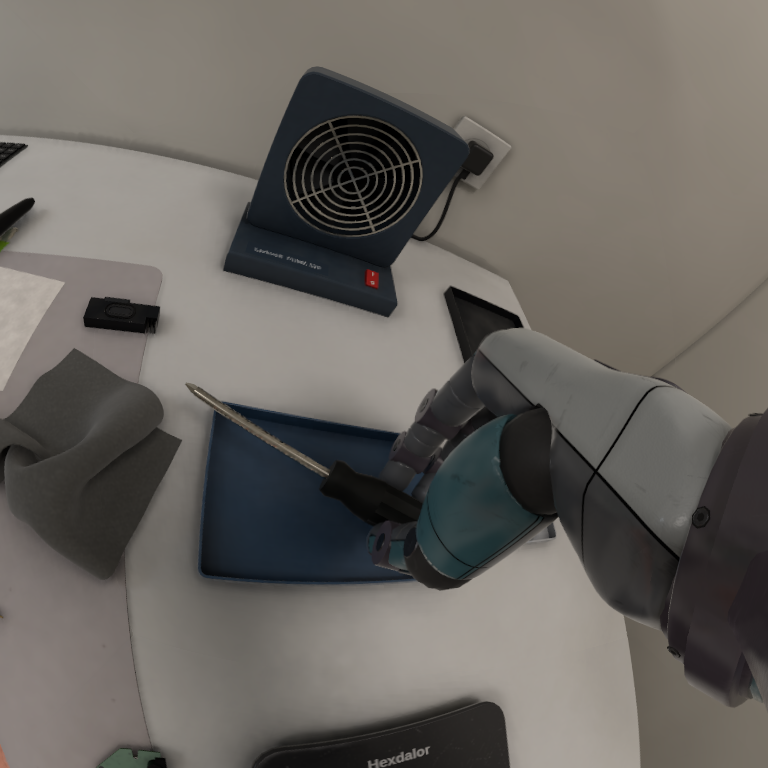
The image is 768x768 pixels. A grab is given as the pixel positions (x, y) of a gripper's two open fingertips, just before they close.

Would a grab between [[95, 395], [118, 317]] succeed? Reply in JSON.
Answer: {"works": false, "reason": "finger_hits_object"}

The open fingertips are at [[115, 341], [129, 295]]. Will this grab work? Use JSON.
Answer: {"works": true}

